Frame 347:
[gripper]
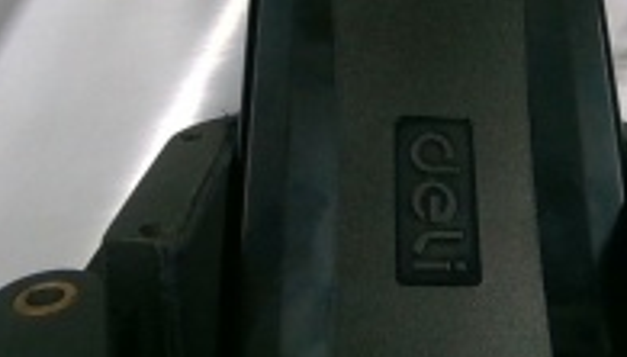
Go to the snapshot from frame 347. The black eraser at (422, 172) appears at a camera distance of 3 inches.
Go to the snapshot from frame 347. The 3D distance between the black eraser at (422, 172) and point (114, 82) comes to 3 inches.
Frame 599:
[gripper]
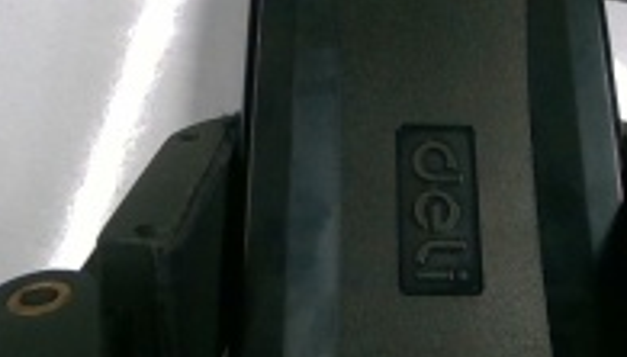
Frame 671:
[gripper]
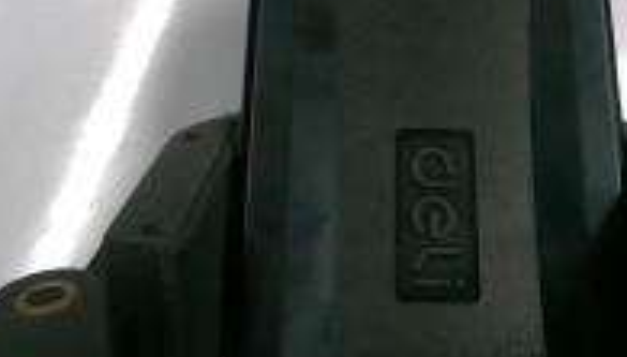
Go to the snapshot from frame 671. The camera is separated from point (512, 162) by 3 inches.
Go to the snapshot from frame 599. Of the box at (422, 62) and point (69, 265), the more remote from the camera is point (69, 265).
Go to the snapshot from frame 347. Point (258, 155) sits 3 inches from the camera.
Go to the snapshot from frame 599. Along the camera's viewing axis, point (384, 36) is 3 inches out.
